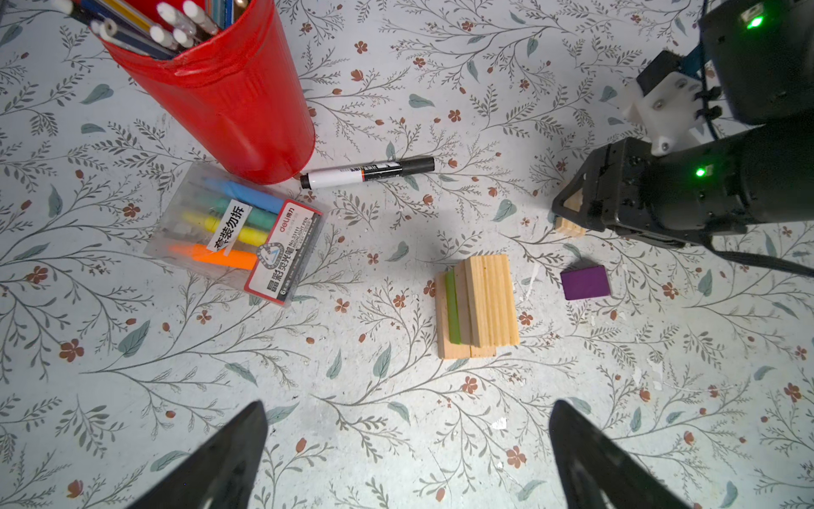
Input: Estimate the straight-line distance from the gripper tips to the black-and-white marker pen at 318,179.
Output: The fingertips are 25.7 cm from the black-and-white marker pen at 318,179.
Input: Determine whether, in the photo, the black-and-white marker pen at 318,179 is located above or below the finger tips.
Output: The black-and-white marker pen at 318,179 appears above the finger tips in the photo.
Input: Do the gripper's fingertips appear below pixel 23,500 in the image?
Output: No.
